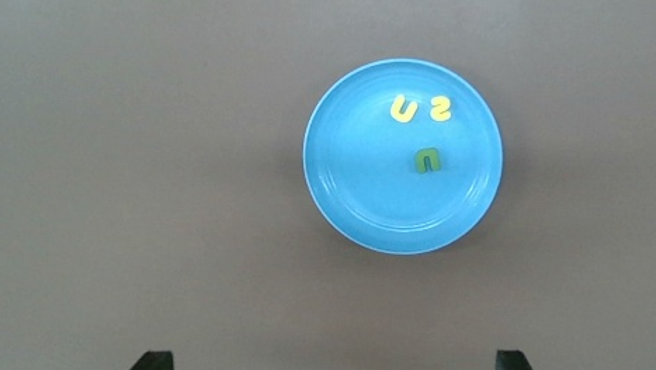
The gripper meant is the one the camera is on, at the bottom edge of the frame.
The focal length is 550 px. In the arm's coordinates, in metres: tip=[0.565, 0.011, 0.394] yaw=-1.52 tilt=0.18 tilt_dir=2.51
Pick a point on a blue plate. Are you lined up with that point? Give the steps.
Blue plate: at (402, 139)
Going straight down, the gripper lands at: (405, 127)
Offset right in the picture ≈ -0.004 m
Offset up in the picture ≈ -0.012 m
Picture right, in the arm's axes = (cos(yaw), sin(yaw)) = (cos(-1.52), sin(-1.52)) = (0.051, -0.999)
Picture up, in the arm's axes = (-sin(yaw), cos(yaw)) = (0.999, 0.051)
Move = offset right * picture right + offset up * picture up = -0.004 * (0.051, -0.999) + (-0.012) * (0.999, 0.051) = (-0.012, 0.003) m
Target = tip + move = (0.565, 0.011) + (-0.012, 0.003) = (0.553, 0.014) m
Distance to move = sqrt((-0.012)^2 + 0.003^2) = 0.012 m
Lined up (within 0.02 m)? 0.012 < 0.02, so yes
